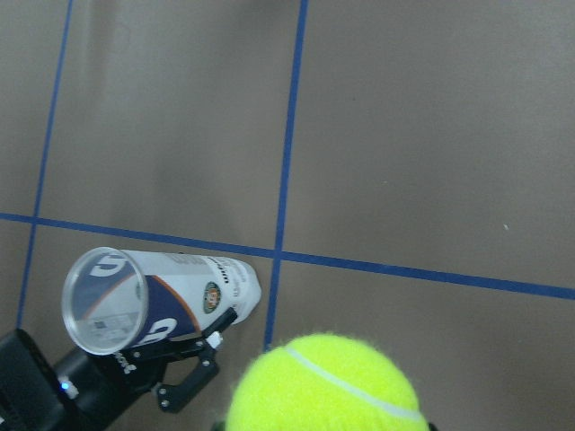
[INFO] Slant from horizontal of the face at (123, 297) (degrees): 76 degrees
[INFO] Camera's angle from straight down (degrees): 21 degrees
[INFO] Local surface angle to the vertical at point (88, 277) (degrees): 9 degrees
